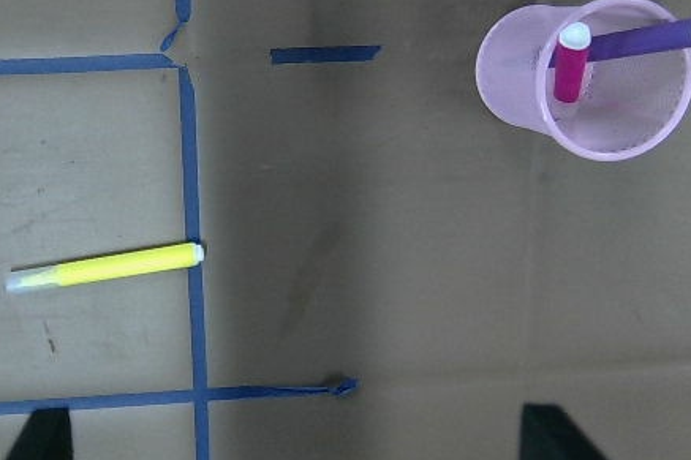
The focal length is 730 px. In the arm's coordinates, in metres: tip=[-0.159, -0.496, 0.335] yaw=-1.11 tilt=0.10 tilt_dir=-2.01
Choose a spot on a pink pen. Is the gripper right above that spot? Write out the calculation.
Pink pen: at (574, 37)
Going straight down, the gripper lands at: (230, 144)
Offset right in the image ≈ 0.174 m
Offset up in the image ≈ 0.073 m
Image right, in the arm's axes = (cos(yaw), sin(yaw)) = (cos(-1.11), sin(-1.11)) = (0.445, -0.896)
Image up, in the arm's axes = (-sin(yaw), cos(yaw)) = (0.896, 0.445)
Move = offset right * image right + offset up * image up = 0.174 * (0.445, -0.896) + 0.073 * (0.896, 0.445) = (0.143, -0.123) m
Goal = tip + move = (-0.159, -0.496) + (0.143, -0.123) = (-0.016, -0.619) m
Length of the move = sqrt(0.143^2 + (-0.123)^2) = 0.189 m
Lined up (within 0.02 m)? 0.189 >= 0.02, so no
